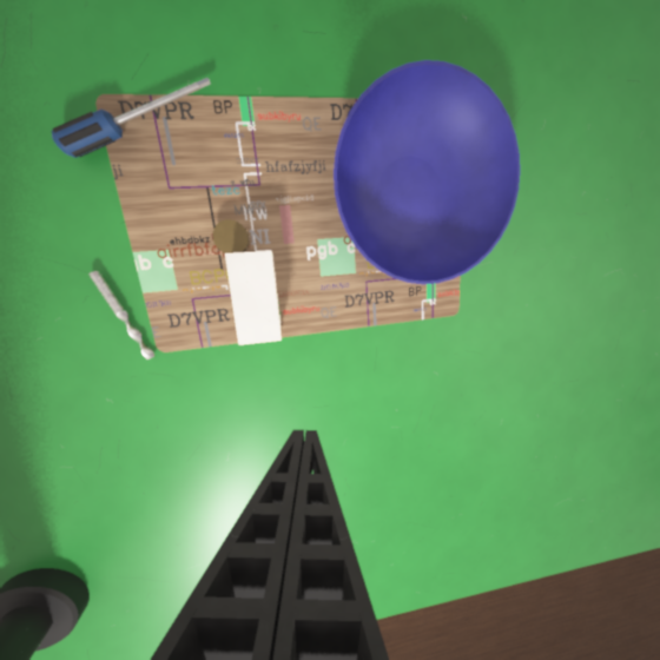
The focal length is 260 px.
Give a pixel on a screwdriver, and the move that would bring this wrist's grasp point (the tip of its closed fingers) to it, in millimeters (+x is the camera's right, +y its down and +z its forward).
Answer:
(107, 127), offset (-165, -213, 84)

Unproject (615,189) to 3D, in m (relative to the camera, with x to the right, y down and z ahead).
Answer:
(0.355, -0.175, 0.321)

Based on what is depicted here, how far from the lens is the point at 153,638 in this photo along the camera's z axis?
33.5 cm

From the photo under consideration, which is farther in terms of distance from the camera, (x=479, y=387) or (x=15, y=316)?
(x=479, y=387)

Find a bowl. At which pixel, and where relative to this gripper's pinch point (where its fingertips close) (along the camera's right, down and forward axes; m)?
(427, 172), offset (0.113, -0.218, 0.149)

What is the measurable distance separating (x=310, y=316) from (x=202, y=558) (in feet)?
1.095

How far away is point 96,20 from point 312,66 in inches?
6.81

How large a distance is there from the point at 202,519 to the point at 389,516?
24.7 cm

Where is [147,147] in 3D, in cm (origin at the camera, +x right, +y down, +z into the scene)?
(-16.0, -16.0, 22.7)

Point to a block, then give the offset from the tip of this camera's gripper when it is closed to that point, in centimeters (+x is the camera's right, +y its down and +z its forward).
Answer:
(253,296), offset (-5.5, -8.2, 10.5)

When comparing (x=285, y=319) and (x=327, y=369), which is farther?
(x=327, y=369)

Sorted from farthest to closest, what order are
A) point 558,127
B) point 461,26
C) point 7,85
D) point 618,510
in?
1. point 618,510
2. point 558,127
3. point 461,26
4. point 7,85

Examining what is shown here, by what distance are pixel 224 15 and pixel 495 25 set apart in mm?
260

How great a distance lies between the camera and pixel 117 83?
21.5cm

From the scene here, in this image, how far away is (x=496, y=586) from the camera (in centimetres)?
43.8

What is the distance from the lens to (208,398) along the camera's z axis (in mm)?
283

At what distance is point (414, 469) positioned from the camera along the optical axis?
0.355 metres

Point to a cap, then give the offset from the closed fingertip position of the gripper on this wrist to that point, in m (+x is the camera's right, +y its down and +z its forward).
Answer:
[231,237], offset (-0.080, -0.139, 0.120)

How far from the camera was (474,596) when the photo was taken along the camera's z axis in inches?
59.66

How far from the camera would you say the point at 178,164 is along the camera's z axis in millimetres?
233

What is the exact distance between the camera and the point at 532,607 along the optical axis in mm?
1638
